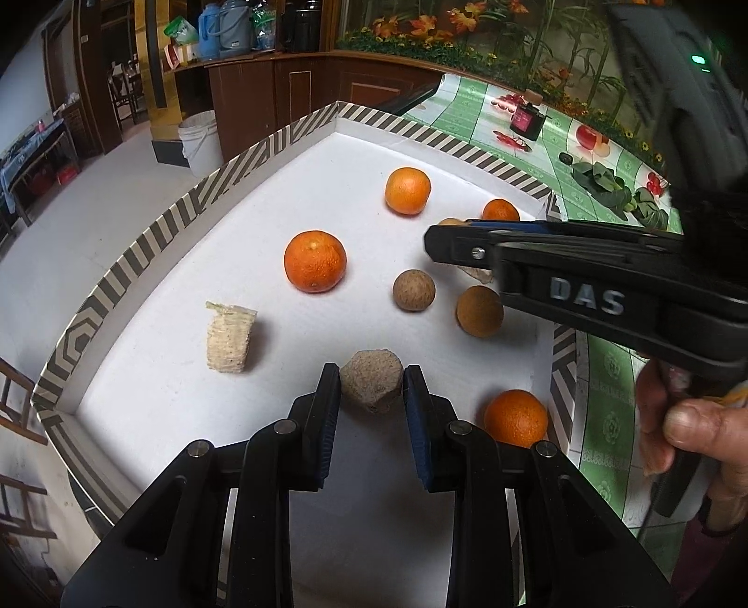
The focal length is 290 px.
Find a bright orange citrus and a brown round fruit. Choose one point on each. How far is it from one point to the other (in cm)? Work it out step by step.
Bright orange citrus: pixel (315, 260), depth ≈ 13.4 cm
Brown round fruit: pixel (479, 305), depth ≈ 14.2 cm
Offset across the image ≈ 8.5 cm
Depth offset = 14.2 - 13.4 = 0.8 cm
Total distance = √(offset across the image² + depth offset²) = √(8.5² + 0.8²) = 8.5 cm
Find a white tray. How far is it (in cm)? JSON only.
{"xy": [388, 547], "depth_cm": 9.0}
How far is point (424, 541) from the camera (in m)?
0.09
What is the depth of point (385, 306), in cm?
15.5
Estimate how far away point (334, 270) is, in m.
0.14
